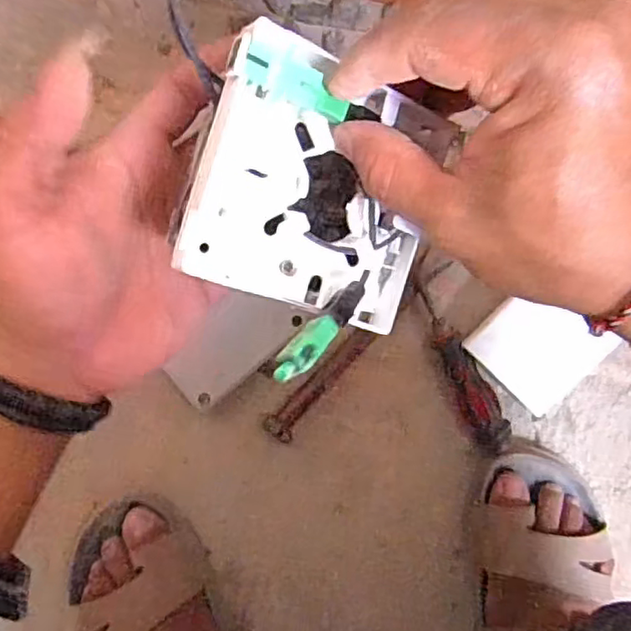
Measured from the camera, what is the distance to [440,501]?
0.499 metres

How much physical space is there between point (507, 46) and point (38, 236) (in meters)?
0.155

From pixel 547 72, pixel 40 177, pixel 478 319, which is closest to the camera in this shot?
pixel 547 72

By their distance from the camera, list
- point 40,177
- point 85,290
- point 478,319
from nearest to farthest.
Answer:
point 40,177, point 85,290, point 478,319

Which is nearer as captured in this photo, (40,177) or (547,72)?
(547,72)

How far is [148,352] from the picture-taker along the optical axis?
261 mm

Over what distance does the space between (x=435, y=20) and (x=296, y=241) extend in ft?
0.297

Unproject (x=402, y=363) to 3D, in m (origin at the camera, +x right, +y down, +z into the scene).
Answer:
(0.068, 0.037, 0.495)

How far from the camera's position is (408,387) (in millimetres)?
498

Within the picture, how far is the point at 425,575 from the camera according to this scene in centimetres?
50.2

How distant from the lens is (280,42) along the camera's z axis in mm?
209

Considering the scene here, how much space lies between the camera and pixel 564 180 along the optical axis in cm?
17.5

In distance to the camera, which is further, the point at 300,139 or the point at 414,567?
the point at 414,567

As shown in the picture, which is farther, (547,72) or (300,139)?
(300,139)

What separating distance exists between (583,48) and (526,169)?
0.033 meters

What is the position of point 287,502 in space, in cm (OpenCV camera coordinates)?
(-2.3, 15.0, 50.8)

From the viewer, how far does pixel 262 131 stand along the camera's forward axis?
22.1 centimetres

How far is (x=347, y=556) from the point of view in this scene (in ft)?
1.680

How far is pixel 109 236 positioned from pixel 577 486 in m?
0.404

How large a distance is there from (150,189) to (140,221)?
14mm

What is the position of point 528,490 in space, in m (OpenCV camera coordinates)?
(0.161, 0.132, 0.476)

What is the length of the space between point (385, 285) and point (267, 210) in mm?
58

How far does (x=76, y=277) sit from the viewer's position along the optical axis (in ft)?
0.731
